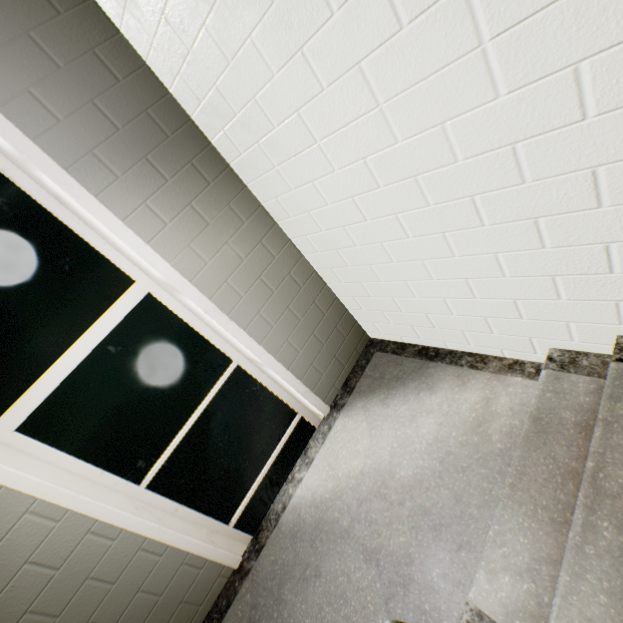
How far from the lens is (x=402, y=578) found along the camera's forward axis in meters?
1.68

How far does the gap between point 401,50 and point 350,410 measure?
7.57 ft

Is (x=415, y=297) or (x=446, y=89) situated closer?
(x=446, y=89)

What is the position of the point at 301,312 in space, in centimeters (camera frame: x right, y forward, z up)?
(-8, 258, -1)

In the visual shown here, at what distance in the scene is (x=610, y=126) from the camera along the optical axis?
960 millimetres

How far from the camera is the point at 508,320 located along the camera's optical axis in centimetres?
185

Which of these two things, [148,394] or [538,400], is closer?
[538,400]

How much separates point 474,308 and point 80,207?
228 cm

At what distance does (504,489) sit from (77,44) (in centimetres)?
307

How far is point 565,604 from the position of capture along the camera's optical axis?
107 cm

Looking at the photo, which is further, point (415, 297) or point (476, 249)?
point (415, 297)

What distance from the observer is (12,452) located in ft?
5.36

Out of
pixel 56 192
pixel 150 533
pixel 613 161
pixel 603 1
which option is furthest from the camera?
pixel 150 533

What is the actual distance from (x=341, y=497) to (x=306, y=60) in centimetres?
247

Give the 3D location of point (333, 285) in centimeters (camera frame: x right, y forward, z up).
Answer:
(18, 268, 22)

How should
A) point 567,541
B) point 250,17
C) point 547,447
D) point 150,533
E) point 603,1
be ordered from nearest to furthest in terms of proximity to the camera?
point 603,1
point 567,541
point 250,17
point 547,447
point 150,533

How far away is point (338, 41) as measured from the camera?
1186mm

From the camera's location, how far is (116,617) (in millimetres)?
1859

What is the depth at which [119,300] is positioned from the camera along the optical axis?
1933mm

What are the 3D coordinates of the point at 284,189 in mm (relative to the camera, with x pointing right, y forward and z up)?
(-172, 2042, 777)

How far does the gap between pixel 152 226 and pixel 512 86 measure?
5.94 feet

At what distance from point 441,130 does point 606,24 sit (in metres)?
0.49

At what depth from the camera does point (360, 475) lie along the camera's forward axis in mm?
2205
